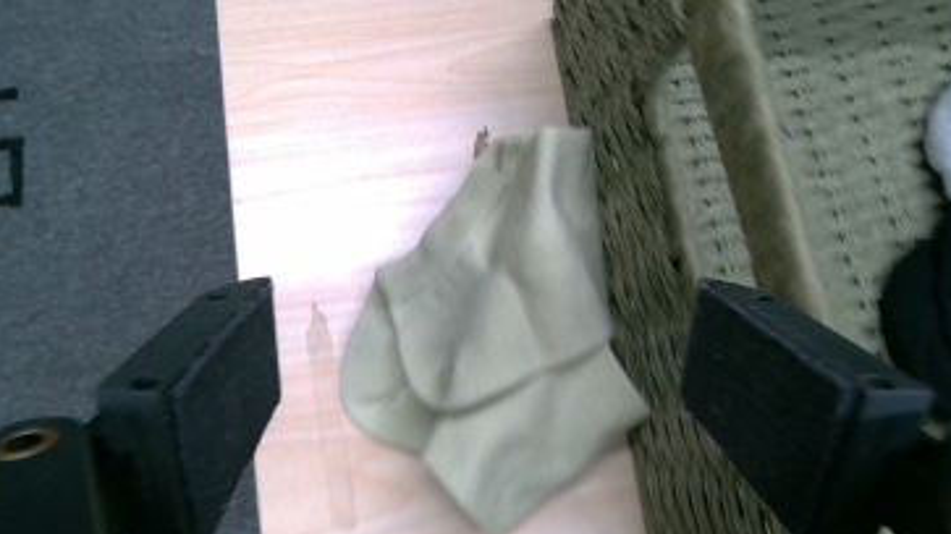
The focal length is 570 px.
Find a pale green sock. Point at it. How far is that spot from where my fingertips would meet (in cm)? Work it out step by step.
Where the fingertips would meet: at (496, 324), depth ≈ 11.2 cm
Pale green sock: at (499, 320), depth ≈ 22.1 cm
Forward = object depth − fingertip depth = 22.1 − 11.2 = 10.9 cm
Right of the fingertips ≈ 1.1 cm
Down from the fingertips ≈ 0.0 cm
Straight-line distance = √(forward² + right² + down²) = √(10.9² + 1.1² + 0.0²) = 11.0 cm
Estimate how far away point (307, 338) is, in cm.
23.4
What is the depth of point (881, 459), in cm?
7.0
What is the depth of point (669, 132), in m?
0.177
